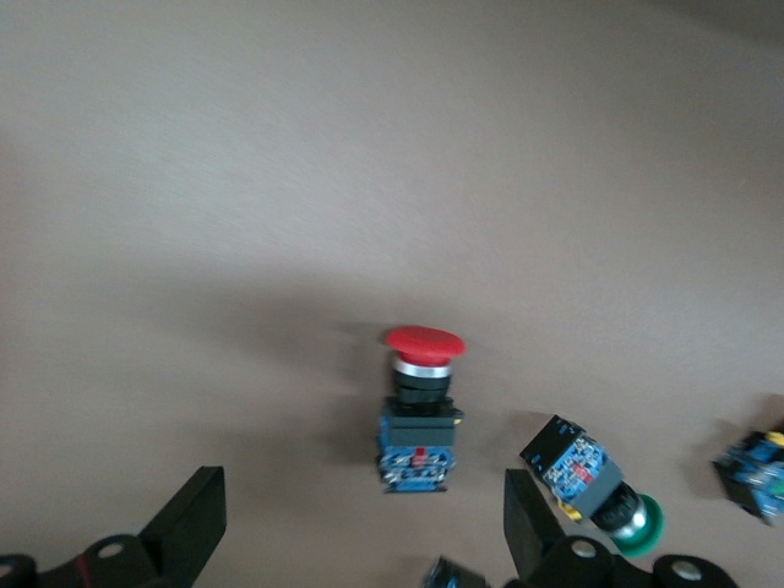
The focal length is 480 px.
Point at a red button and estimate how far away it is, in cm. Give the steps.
Position in the image: (423, 346)
Edge pixels: (386, 338), (460, 353)
Size in pixels = √((460 − 386)² + (353 − 338)²) = 76 px
True size ≈ 3.8 cm
Depth = focal length × true size ÷ size in pixels = 480 × 3.8 ÷ 76 = 24.0 cm
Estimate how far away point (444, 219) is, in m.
0.253
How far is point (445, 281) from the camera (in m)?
0.257
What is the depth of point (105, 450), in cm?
23.1
